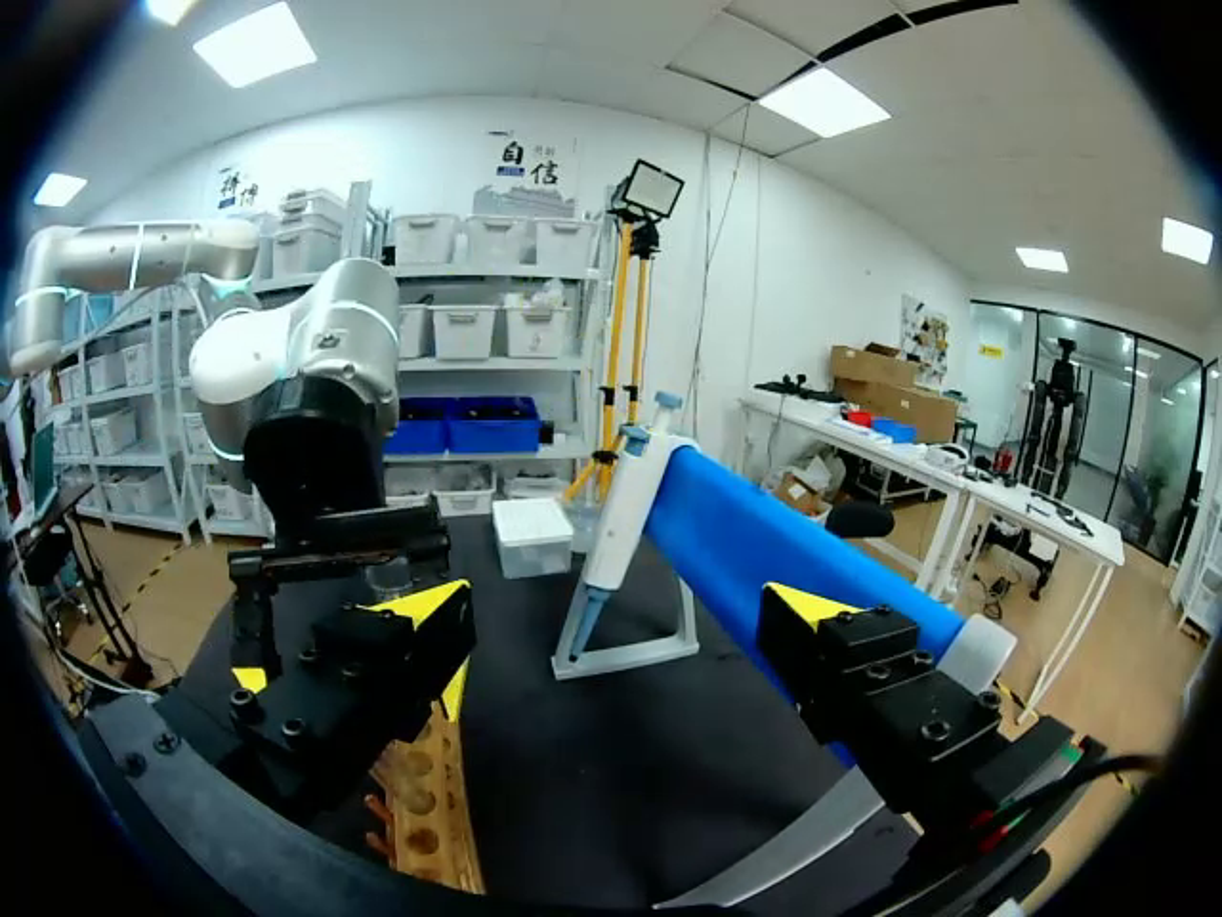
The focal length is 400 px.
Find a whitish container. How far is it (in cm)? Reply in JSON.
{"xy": [531, 537], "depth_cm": 53.2}
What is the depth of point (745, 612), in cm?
17.2
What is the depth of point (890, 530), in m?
1.277
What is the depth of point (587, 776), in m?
0.255
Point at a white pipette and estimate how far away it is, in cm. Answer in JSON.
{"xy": [621, 512], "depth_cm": 26.5}
